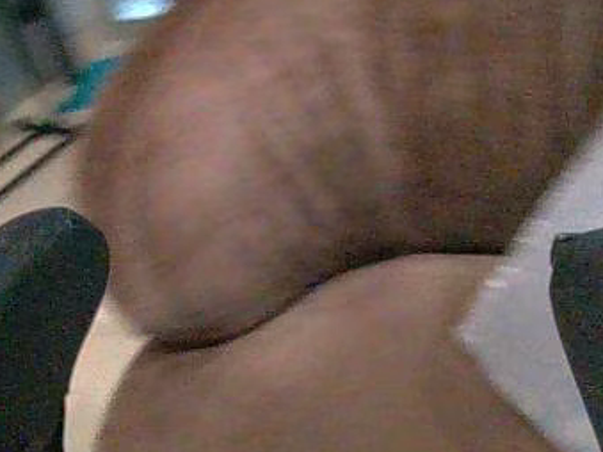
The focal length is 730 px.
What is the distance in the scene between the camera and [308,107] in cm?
68.4

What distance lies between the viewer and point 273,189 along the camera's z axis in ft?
2.262

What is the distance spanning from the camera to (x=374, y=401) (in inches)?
23.85

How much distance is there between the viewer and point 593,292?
0.094 meters

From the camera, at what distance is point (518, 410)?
1.884ft

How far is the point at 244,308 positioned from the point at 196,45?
0.255 metres

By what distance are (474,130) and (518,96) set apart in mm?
50

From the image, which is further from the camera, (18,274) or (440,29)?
(440,29)

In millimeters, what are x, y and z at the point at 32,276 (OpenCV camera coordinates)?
(-29, 5, 77)

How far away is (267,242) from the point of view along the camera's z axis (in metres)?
0.702

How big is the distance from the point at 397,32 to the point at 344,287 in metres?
0.259

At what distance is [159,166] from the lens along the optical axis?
2.091 ft

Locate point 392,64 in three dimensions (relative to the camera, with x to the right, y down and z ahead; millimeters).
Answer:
(85, -151, 678)

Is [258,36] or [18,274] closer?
[18,274]

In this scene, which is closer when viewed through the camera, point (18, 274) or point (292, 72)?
point (18, 274)

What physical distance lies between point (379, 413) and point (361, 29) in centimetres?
34.5

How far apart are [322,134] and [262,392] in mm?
246

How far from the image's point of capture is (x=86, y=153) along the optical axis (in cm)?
65.0

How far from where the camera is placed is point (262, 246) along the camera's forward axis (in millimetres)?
699

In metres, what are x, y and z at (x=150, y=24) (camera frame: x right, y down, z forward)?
(-0.147, -0.198, 0.696)

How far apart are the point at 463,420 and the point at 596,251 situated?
1.664 feet
